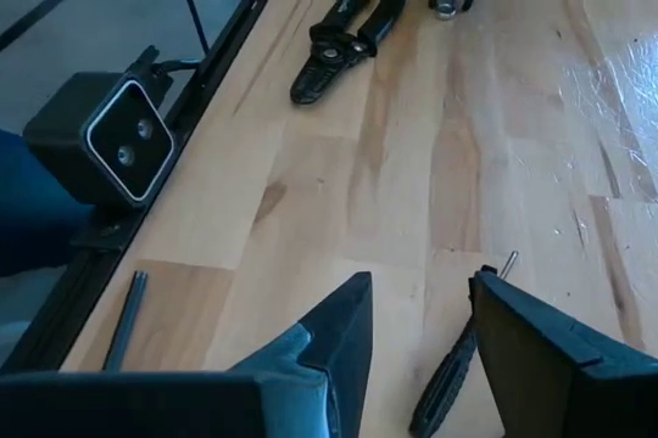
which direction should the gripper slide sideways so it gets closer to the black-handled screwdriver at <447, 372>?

right

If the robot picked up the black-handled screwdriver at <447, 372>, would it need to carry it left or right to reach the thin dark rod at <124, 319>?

left

